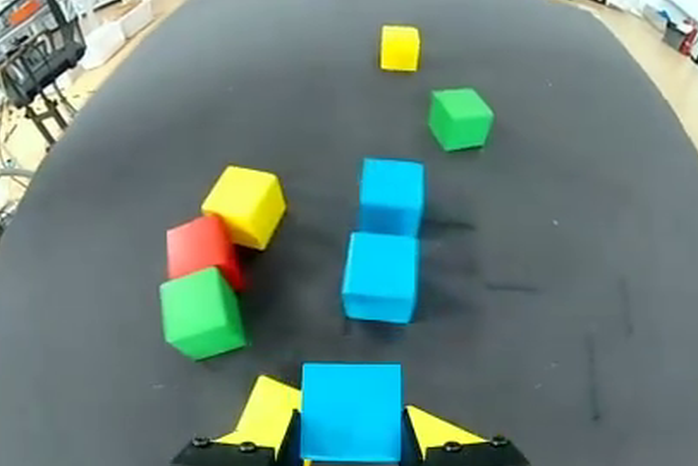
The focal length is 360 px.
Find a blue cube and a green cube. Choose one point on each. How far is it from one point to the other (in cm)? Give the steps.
Blue cube: at (349, 416), depth ≈ 10.1 cm
Green cube: at (461, 119), depth ≈ 20.3 cm
Difference in the image plane ≈ 15.3 cm
Depth difference = 20.3 - 10.1 = 10.2 cm
Distance = √(difference in the image plane² + depth difference²) = √(15.3² + 10.2²) = 18.4 cm
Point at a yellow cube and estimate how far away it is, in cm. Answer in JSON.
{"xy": [399, 43], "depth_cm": 25.0}
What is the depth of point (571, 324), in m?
0.173
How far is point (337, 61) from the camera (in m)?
0.281
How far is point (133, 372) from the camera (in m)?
0.163
